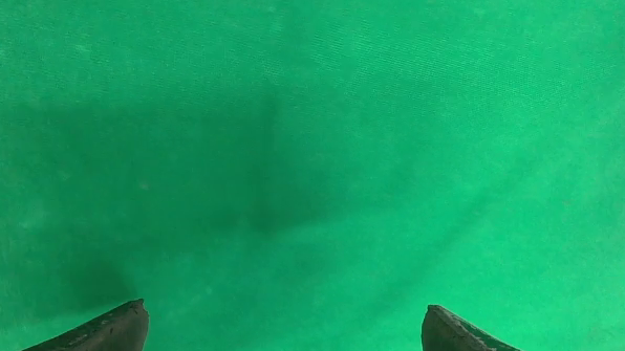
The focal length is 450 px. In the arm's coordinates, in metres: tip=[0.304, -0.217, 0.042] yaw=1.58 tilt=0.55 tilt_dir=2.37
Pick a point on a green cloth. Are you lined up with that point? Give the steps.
Green cloth: pixel (297, 160)
Going straight down, the gripper lands at: (255, 268)
Offset right in the image ≈ 0.016 m
Offset up in the image ≈ 0.042 m
Image right, in the arm's axes = (cos(yaw), sin(yaw)) = (cos(1.58), sin(1.58)) = (-0.009, 1.000)
Image up, in the arm's axes = (-sin(yaw), cos(yaw)) = (-1.000, -0.009)
Move = offset right × image right + offset up × image up = 0.016 × (-0.009, 1.000) + 0.042 × (-1.000, -0.009) = (-0.042, 0.016) m
New position = tip + move = (0.304, -0.217) + (-0.042, 0.016) = (0.262, -0.201) m
Distance to move = √((-0.042)² + 0.016²) = 0.045 m
Lined up (within 0.02 m)? 0.045 ≥ 0.02, so no
